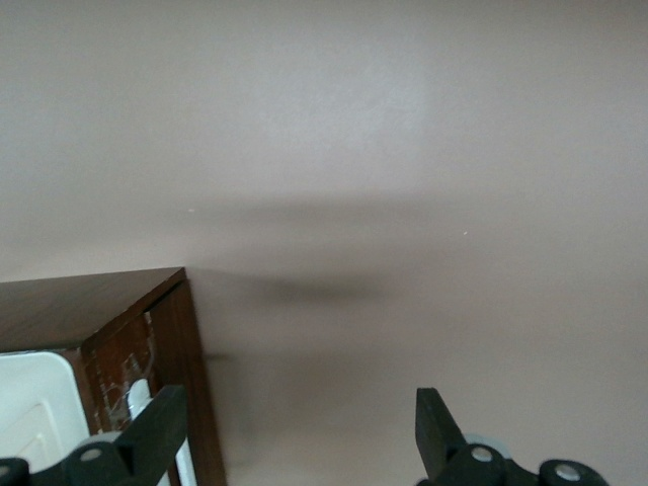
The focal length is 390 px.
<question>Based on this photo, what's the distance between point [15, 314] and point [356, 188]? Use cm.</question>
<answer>37.0</answer>
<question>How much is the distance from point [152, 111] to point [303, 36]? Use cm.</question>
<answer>18.7</answer>
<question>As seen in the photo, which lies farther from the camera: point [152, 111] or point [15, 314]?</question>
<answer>point [152, 111]</answer>
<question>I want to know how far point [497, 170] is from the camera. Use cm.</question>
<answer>44.8</answer>
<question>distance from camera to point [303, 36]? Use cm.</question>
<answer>41.6</answer>
